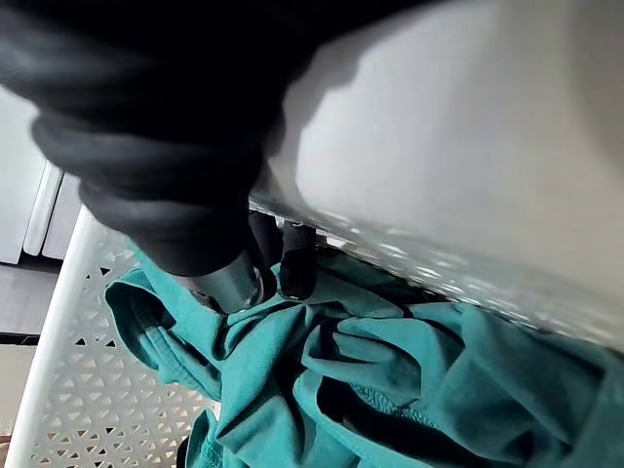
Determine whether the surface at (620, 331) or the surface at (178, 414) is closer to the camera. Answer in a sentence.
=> The surface at (620, 331) is in front.
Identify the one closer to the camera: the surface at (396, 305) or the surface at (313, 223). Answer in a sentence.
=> The surface at (313, 223) is the nearer one.
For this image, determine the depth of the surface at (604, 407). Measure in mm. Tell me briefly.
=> About 80 millimeters from the camera.
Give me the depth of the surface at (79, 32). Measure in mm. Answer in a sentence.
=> The depth is 36 millimeters.
